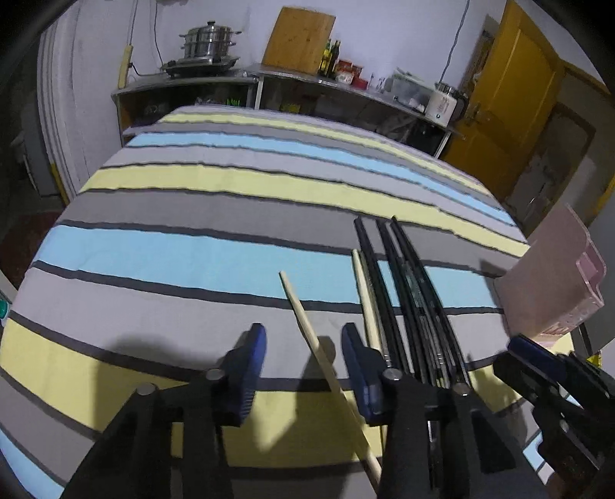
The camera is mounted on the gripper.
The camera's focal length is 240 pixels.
**Question:** Camera-wise, the spot at pixel [449, 180] or the spot at pixel [288, 178], which is closer?
**Answer:** Between the spot at pixel [449, 180] and the spot at pixel [288, 178], the one more in the foreground is the spot at pixel [288, 178].

**Question:** In terms of depth, which comes first from the camera: the spot at pixel [343, 298] or the spot at pixel [294, 352]?
**Answer:** Comparing the spot at pixel [343, 298] and the spot at pixel [294, 352], the smaller distance from the camera belongs to the spot at pixel [294, 352].

**Question:** Let me know the depth of the spot at pixel [361, 175].
**Answer:** The spot at pixel [361, 175] is at a depth of 28.1 cm.

**Question:** How far from the spot at pixel [204, 231] is the spot at pixel [343, 298]?
**Answer:** In the real scene, the spot at pixel [343, 298] and the spot at pixel [204, 231] are separated by 11.6 cm, point to point.

